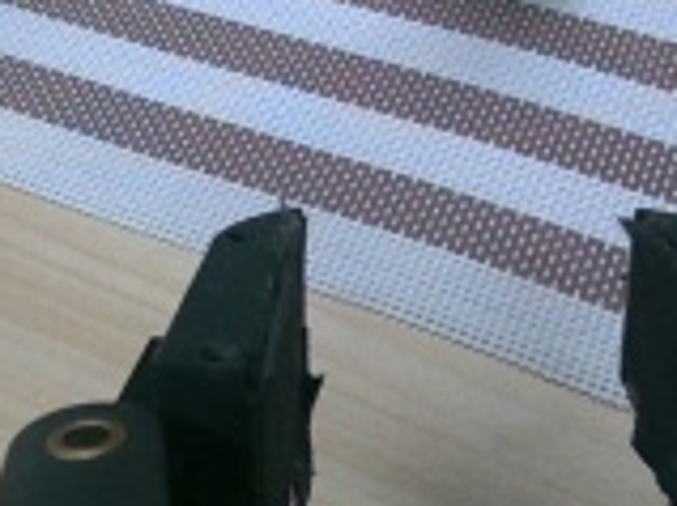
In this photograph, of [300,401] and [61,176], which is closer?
[300,401]

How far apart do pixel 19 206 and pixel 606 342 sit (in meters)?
0.105

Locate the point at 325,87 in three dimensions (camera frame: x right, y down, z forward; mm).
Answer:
(-2, -31, 174)

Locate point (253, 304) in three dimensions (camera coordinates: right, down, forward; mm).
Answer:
(-7, 4, 81)

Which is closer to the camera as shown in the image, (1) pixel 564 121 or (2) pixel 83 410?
(2) pixel 83 410

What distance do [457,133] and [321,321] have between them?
0.140 feet

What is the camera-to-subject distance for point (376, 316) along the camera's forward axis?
0.494 ft

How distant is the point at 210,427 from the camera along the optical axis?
72 mm

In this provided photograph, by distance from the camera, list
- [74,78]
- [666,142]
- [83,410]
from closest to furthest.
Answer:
[83,410], [666,142], [74,78]

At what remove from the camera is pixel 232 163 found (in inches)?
6.60

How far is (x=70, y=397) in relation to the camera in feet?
0.494

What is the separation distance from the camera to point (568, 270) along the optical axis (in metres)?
0.150

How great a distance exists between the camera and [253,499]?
0.074m

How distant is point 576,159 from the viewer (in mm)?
160

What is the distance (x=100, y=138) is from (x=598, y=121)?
9.1cm

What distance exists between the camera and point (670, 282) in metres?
0.082

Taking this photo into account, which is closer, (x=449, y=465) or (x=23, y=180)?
(x=449, y=465)

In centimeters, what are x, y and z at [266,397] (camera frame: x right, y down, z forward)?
(-0.6, 1.1, 7.3)

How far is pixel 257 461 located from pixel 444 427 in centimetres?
7.2

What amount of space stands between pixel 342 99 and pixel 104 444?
0.367ft

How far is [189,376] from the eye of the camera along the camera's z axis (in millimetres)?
72

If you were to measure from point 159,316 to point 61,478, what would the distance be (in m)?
0.091

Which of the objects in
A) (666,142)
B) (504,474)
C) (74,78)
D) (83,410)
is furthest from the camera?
(74,78)
